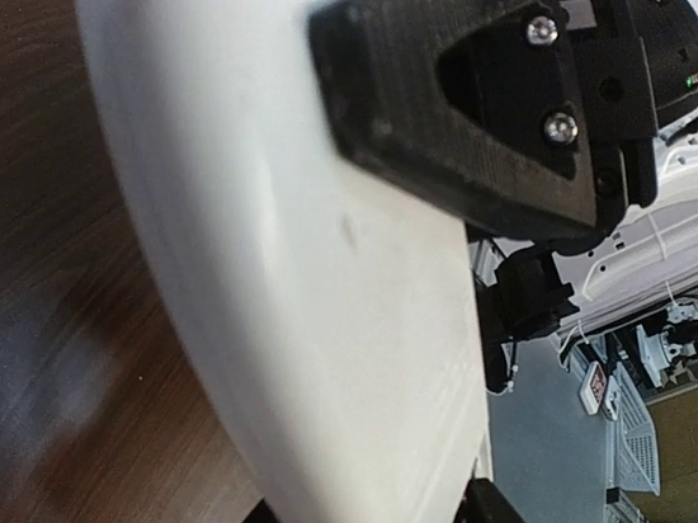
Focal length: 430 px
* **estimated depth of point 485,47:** 77 mm.
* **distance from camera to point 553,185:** 67 mm.
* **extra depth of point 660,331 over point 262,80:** 1040 mm.
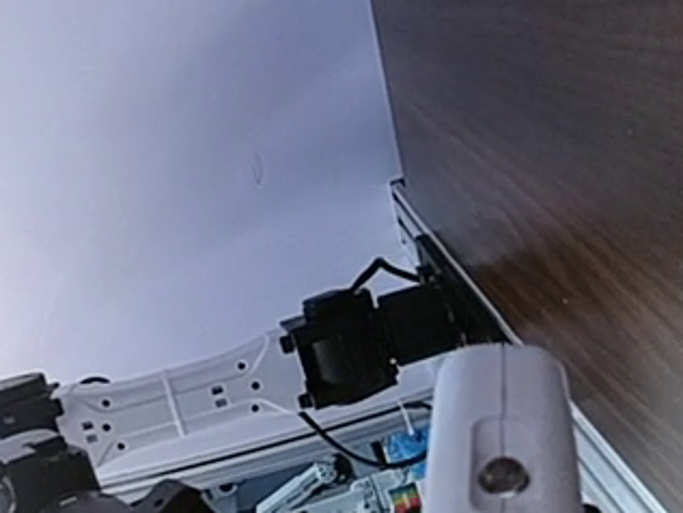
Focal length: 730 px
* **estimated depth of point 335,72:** 708 mm.
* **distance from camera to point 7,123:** 690 mm.
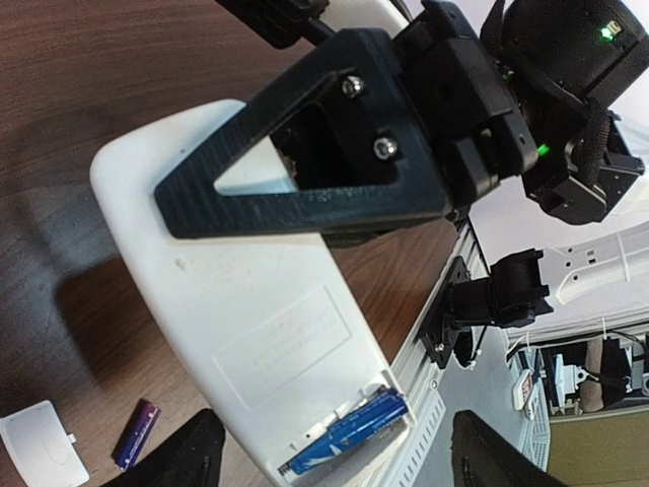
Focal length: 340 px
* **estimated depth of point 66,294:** 147 mm.
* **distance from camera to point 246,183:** 90 mm.
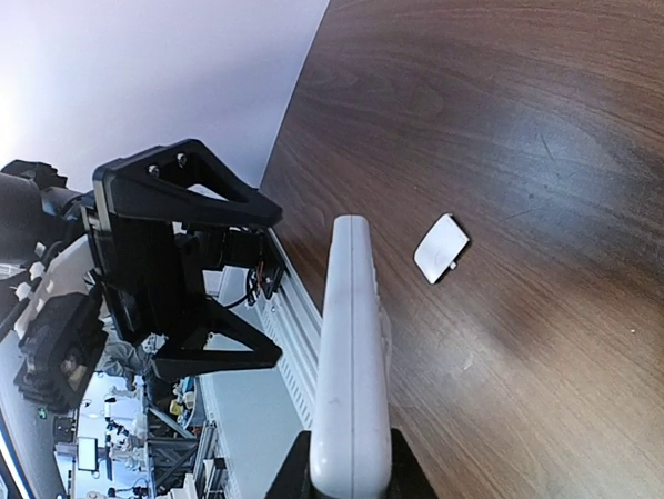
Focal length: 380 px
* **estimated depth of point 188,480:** 862 mm.
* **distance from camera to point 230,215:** 158 mm.
